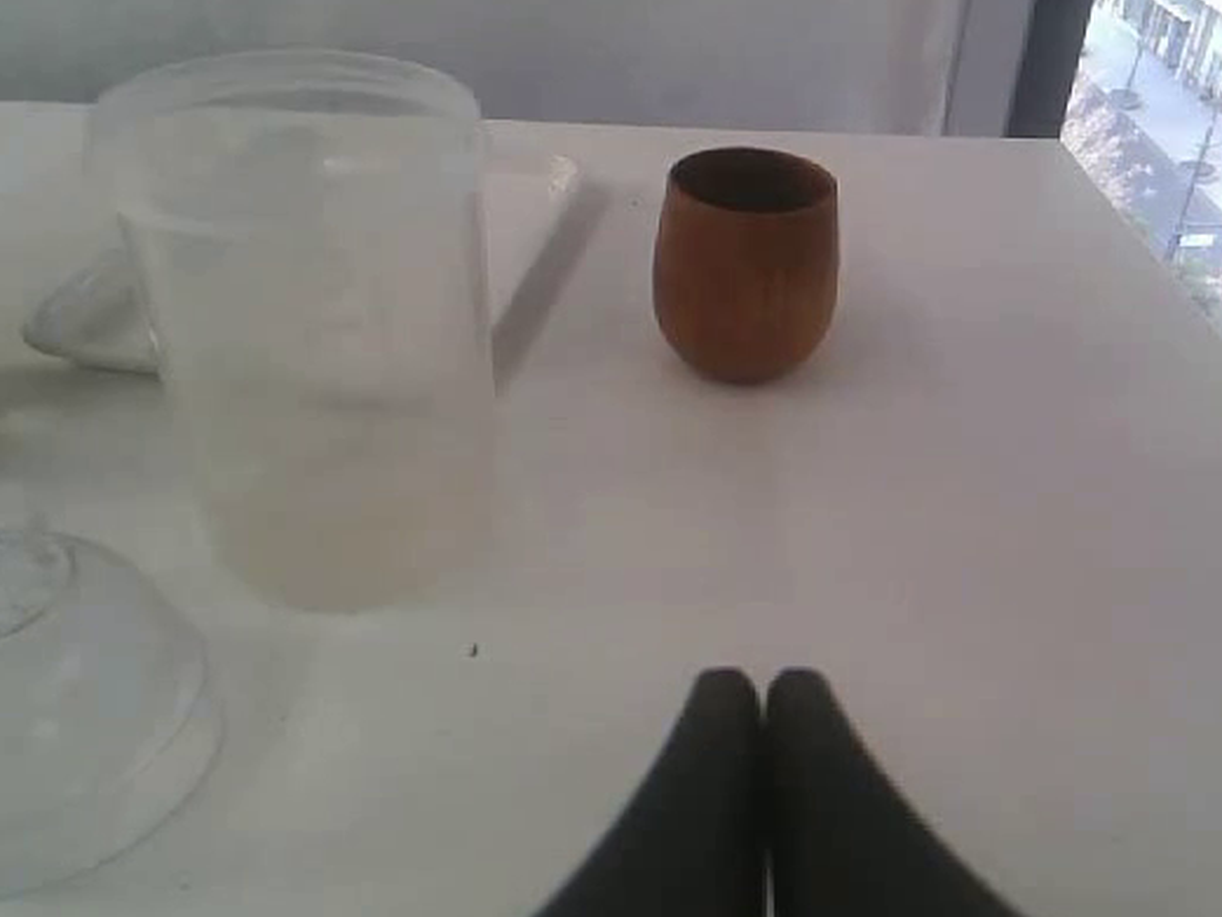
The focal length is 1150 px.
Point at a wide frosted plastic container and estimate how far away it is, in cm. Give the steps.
Position in the image: (296, 188)
Opposite edges: (155, 338), (485, 321)
Apparent size = √((485 − 155)² + (338 − 321)²) = 330 px
Actual size ≈ 8.3 cm
Depth = focal length × actual size / apparent size = 1150 × 8.3 / 330 = 28.9 cm
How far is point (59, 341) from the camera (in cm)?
44.8
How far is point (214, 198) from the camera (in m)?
0.267
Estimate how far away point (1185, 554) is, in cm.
40.0
